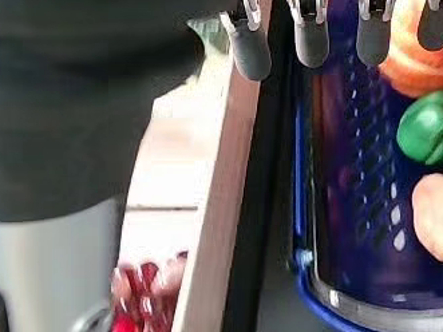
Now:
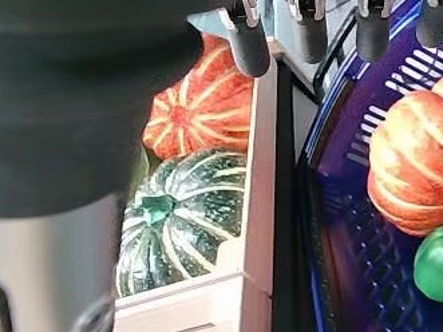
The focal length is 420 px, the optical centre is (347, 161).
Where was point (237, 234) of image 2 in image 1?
[225, 51]
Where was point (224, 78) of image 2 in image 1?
out of view
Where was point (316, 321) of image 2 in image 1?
[295, 154]
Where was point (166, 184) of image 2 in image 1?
out of view
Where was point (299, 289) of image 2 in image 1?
[282, 121]
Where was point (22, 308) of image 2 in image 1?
on the gripper
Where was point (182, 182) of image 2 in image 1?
out of view
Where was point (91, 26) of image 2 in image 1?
on the gripper
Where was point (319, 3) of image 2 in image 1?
on the gripper
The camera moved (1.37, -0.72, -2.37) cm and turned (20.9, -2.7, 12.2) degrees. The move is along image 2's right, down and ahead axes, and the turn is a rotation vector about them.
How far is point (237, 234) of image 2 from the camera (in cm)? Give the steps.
Same point in image 1: (225, 51)
Lens distortion: small
With the camera's turn undone = (225, 51) rotated by (-20.9, 2.7, -12.2) degrees = (244, 231)
Parallax in x = 244 − 237 = 7 px, too small to triangulate
Estimated depth ≈ 46.2 cm
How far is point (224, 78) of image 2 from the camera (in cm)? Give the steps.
Same point in image 1: out of view, so can't triangulate
Estimated depth ≈ 60.3 cm
